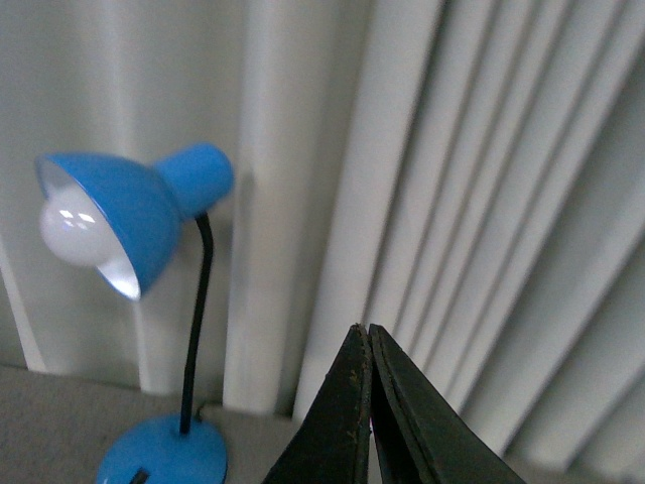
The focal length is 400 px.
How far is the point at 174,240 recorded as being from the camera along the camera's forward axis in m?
0.297

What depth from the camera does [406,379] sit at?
7.8 centimetres

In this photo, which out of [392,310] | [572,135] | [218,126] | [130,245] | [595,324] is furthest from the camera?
[595,324]

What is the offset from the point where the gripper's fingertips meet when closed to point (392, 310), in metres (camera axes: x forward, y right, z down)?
(0.327, 0.066, 0.045)

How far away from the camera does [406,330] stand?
0.443 m

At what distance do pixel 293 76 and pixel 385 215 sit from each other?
0.477 ft

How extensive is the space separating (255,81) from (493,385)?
46.3 centimetres

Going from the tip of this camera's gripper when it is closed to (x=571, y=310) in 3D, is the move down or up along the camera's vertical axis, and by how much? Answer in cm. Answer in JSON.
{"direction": "down", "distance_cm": 4.4}

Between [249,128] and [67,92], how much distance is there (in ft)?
0.648

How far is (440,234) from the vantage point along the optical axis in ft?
1.242

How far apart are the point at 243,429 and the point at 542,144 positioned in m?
0.477

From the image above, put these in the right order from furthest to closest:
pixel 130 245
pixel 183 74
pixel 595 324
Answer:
pixel 595 324
pixel 183 74
pixel 130 245

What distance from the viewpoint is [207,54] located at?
0.358 metres

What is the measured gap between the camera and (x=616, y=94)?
31.0 centimetres

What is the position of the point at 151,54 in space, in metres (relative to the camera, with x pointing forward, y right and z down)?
(0.336, -0.145, -0.162)

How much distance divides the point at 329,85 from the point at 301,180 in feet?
0.292

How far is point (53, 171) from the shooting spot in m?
0.266

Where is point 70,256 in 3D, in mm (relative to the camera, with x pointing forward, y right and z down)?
(277, -176, 7)

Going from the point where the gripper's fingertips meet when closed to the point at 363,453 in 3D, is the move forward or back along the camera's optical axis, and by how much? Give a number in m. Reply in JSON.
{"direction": "back", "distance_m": 0.038}

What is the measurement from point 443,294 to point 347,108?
211 mm

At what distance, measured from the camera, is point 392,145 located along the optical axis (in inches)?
13.39

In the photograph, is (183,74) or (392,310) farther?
(392,310)

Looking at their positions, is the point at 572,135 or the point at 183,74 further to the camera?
the point at 183,74

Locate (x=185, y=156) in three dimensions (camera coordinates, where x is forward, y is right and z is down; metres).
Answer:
(0.318, -0.109, -0.072)

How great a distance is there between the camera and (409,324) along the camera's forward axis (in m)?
0.438

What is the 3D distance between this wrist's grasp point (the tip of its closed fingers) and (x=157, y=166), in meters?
0.256

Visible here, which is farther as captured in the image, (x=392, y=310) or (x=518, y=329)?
(x=518, y=329)
